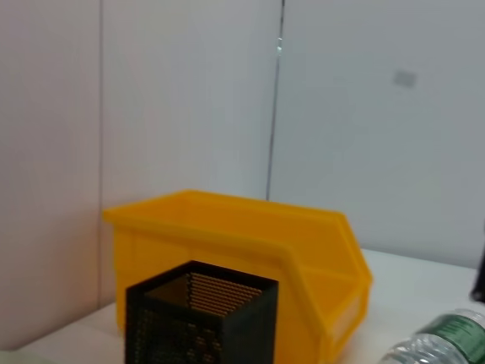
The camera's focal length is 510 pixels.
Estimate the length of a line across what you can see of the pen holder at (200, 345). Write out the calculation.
Actual size ≈ 9.5 cm
Opposite edges: (124, 332), (275, 332)
Size in pixels = 275 − 124 = 151 px
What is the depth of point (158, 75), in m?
0.578
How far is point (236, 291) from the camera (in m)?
0.349
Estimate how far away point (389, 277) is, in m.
0.675
